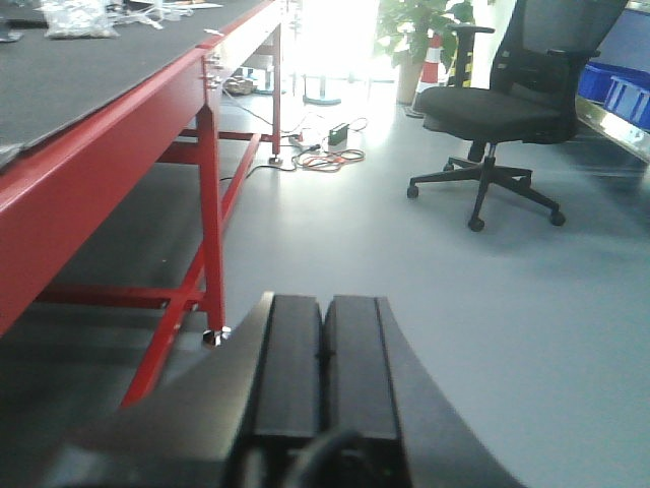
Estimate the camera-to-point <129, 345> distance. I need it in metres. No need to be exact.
1.3

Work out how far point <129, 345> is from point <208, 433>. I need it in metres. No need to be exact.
1.4

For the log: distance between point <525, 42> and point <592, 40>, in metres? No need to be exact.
0.3

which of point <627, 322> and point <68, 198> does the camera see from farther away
point <627, 322>

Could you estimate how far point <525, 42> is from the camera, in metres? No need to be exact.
2.1

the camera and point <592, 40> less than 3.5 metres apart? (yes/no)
yes

